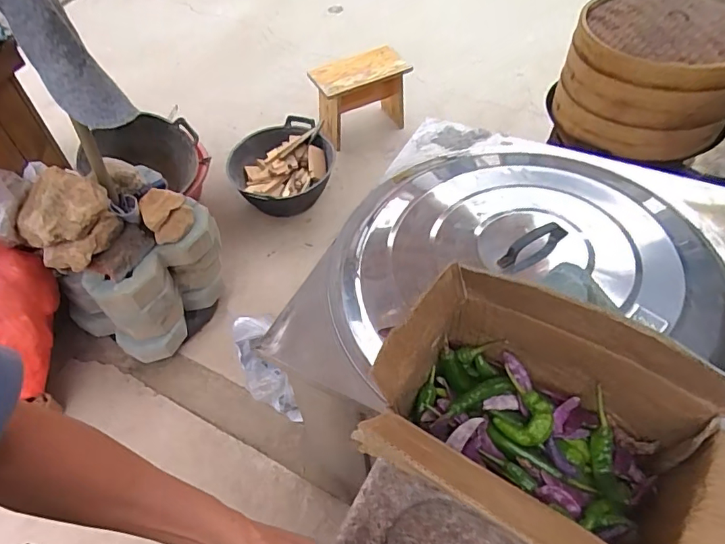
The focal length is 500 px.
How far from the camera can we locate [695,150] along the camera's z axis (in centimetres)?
111.2

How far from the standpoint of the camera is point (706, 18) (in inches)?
40.65

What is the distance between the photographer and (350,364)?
739mm

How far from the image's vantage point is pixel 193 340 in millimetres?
1534

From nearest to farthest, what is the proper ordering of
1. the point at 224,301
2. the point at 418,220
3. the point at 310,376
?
1. the point at 310,376
2. the point at 418,220
3. the point at 224,301

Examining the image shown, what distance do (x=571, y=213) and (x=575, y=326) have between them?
44.5 centimetres

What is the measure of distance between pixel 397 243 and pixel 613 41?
57.9cm

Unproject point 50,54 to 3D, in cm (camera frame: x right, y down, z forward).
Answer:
(-65.8, -45.6, 101.1)

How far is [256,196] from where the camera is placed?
169.6 centimetres

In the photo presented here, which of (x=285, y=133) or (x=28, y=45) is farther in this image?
(x=285, y=133)

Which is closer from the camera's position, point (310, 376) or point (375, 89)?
point (310, 376)

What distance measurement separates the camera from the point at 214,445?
4.376 ft

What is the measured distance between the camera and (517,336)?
1.857 feet

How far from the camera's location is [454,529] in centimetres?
60.1

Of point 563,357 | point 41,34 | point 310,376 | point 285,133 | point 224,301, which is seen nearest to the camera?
point 563,357

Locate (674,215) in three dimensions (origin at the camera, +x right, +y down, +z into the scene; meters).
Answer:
(0.498, -0.089, 0.877)

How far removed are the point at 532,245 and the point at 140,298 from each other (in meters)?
0.980

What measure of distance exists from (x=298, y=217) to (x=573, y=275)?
48.52 inches

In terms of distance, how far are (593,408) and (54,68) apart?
3.871ft

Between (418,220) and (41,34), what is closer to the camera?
(418,220)

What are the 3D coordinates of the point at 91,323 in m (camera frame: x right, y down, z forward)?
(-0.837, 0.157, 1.448)

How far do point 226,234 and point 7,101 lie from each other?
2.523 feet

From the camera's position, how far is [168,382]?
145.6 centimetres
